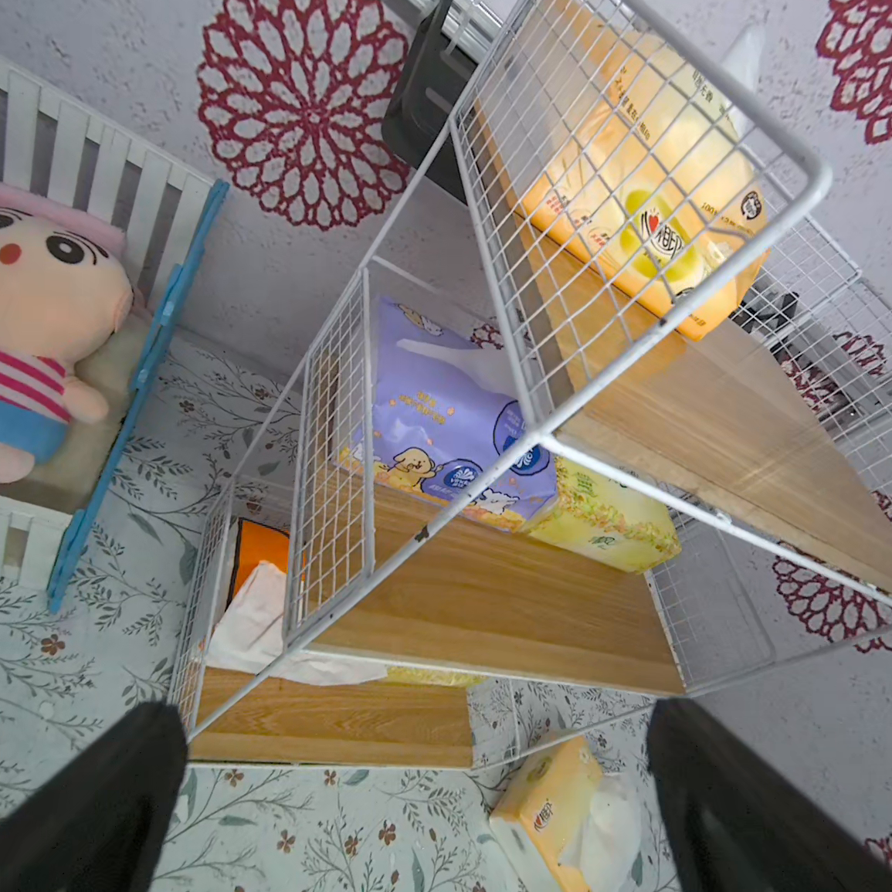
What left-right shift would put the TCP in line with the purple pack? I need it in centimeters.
1.0 to the right

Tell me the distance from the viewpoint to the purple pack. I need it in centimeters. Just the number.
29.3

